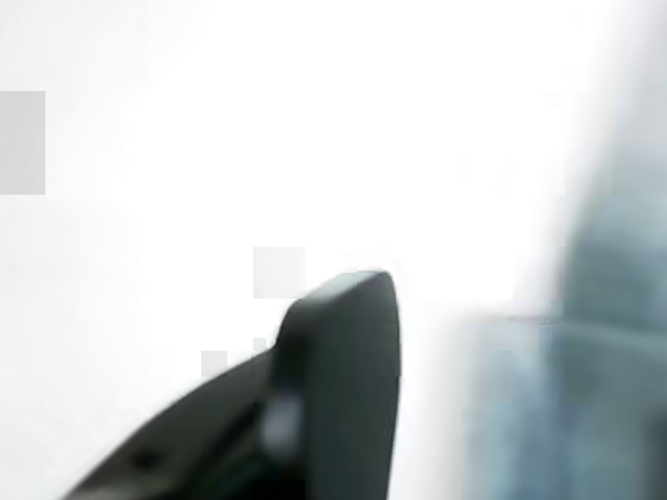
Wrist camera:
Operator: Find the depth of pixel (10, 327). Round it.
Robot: Estimated at 25 centimetres.
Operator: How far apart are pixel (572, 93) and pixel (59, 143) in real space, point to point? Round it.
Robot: ~12 centimetres
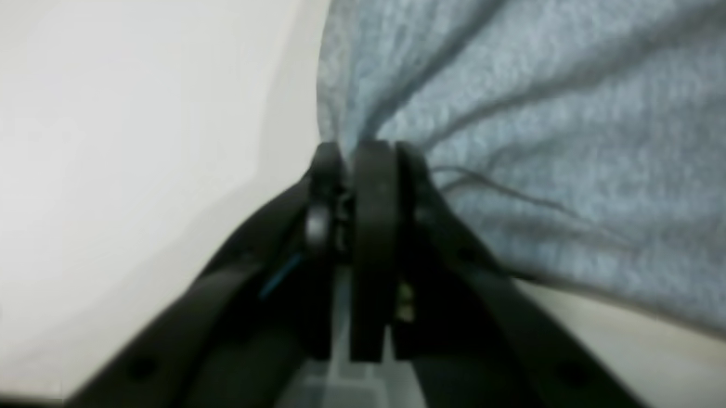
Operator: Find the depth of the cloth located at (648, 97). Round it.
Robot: Estimated at 15 centimetres.
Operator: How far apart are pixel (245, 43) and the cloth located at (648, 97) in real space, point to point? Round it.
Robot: ~12 centimetres
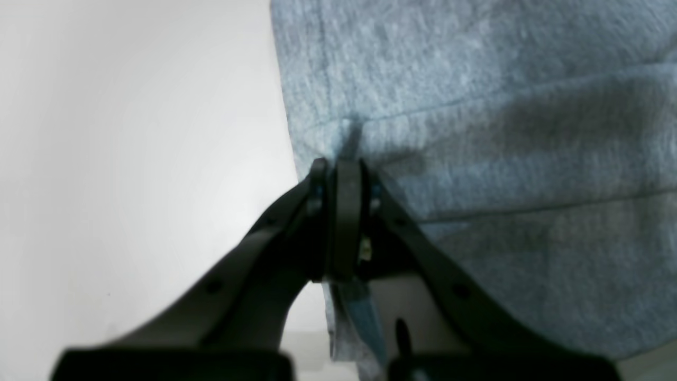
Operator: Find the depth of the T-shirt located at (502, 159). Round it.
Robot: Estimated at 12 centimetres.
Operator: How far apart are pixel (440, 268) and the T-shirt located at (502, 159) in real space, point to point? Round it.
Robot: ~8 centimetres
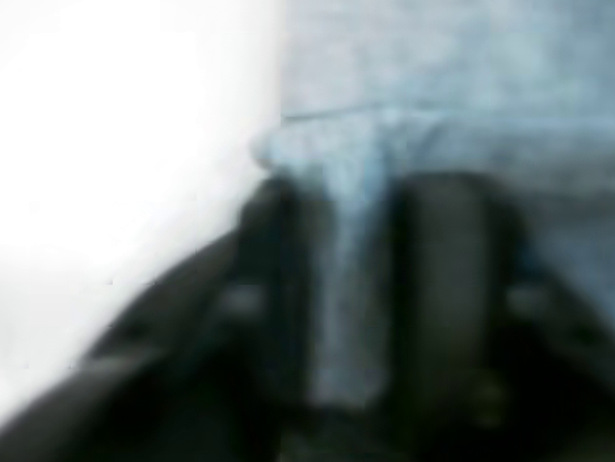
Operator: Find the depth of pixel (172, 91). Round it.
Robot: Estimated at 12 centimetres.
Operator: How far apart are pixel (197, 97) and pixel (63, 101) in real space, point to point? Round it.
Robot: ~2 centimetres
